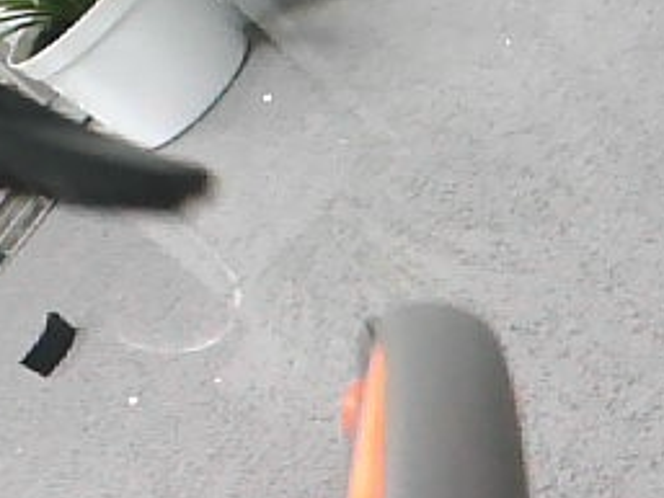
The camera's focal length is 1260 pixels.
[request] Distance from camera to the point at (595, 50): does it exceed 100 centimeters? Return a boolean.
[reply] False
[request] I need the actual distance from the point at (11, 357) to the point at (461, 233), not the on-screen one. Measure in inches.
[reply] Best guess: 20.0 inches.
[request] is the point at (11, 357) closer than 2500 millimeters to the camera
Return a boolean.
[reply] True
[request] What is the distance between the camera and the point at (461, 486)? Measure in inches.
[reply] That's 3.1 inches.
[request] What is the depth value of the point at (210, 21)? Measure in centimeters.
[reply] It's about 114.5 centimeters away.
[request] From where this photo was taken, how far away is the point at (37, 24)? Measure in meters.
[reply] Roughly 1.142 meters from the viewpoint.
